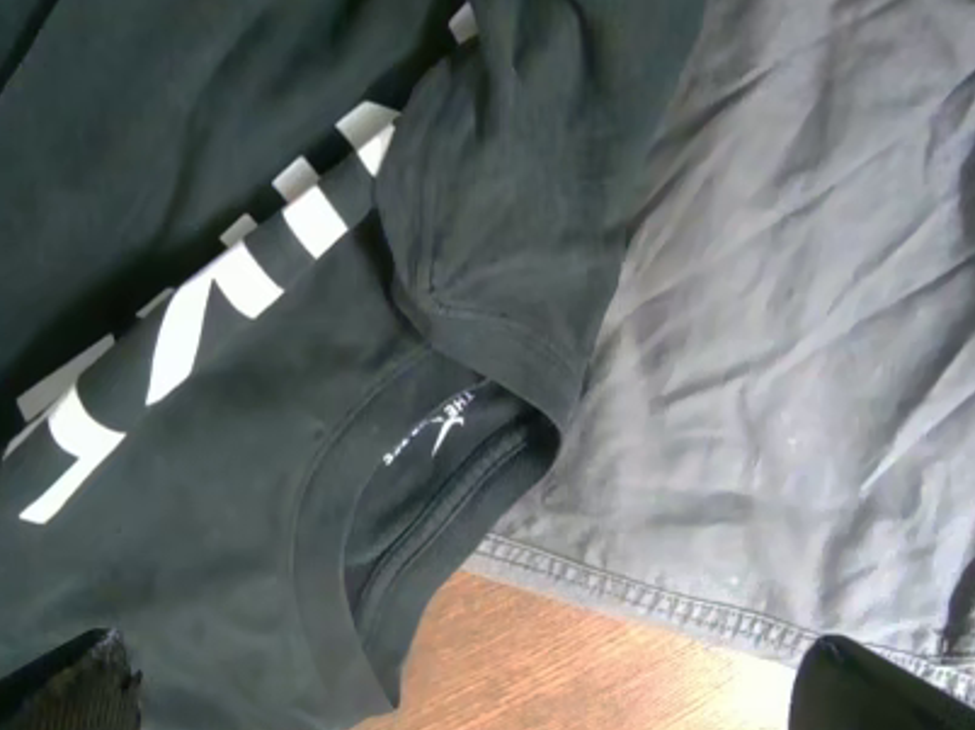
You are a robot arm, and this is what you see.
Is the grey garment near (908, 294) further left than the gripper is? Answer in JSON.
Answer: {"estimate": false}
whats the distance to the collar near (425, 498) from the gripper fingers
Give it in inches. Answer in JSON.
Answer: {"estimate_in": 8.3}
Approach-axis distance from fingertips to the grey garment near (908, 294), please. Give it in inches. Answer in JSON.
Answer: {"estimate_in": 8.5}
